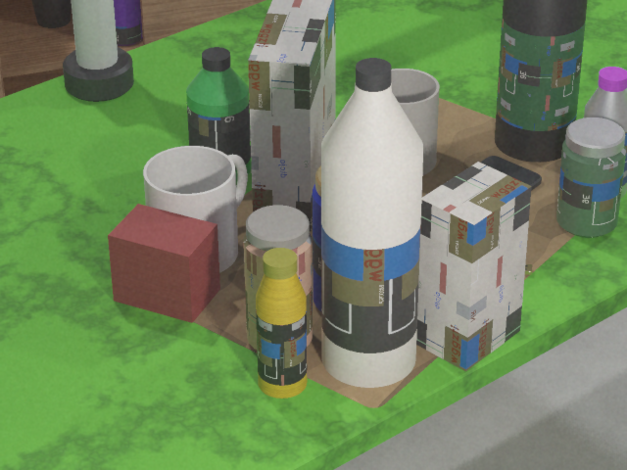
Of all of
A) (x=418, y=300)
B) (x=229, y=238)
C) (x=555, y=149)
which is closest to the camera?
(x=418, y=300)

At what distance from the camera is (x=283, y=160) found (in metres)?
1.766

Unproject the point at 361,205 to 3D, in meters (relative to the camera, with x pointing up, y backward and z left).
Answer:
(0.025, -1.493, -0.041)

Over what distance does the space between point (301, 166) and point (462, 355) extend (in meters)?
0.278

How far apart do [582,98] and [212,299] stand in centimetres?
56.1

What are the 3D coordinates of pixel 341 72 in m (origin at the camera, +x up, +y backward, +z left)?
(0.192, -2.082, -0.033)

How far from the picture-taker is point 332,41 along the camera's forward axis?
184.1 cm

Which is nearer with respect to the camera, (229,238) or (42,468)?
(42,468)

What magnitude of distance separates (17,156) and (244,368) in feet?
1.488

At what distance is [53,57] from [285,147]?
4.746ft

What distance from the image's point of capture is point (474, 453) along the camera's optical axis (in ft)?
8.881

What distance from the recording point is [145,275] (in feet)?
5.509

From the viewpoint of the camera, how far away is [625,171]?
6.045ft

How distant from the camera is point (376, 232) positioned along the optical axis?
4.948 ft

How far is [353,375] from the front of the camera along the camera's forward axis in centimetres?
160.3

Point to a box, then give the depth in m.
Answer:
(291, 101), 1.725 m

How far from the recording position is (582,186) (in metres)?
1.760

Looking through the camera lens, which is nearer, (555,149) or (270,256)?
(270,256)
